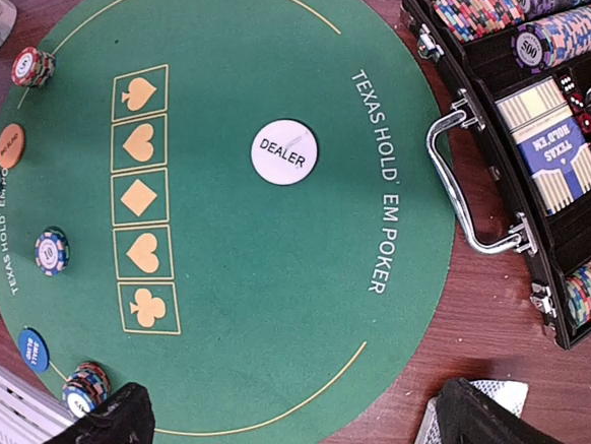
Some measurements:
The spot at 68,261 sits 268 millimetres from the camera.
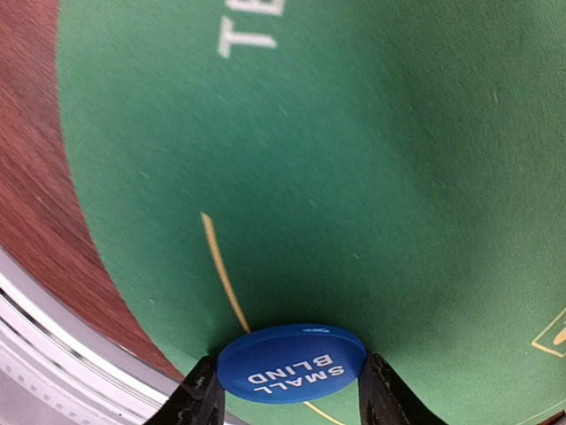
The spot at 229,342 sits 88 millimetres from the camera.
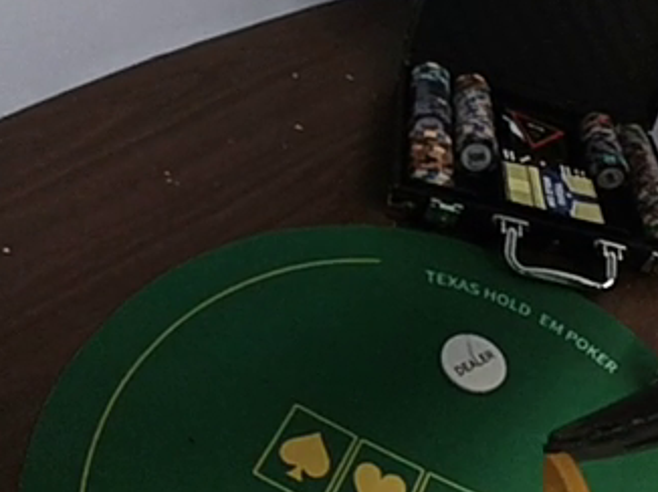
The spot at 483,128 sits 595 millimetres from the camera.
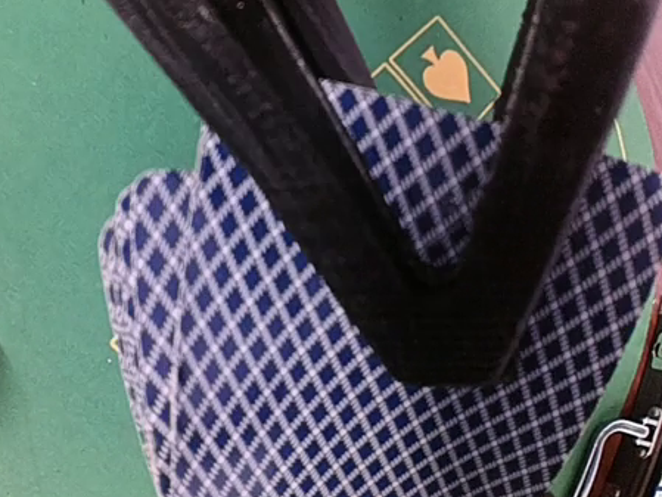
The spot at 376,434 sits 65 millimetres from the camera.
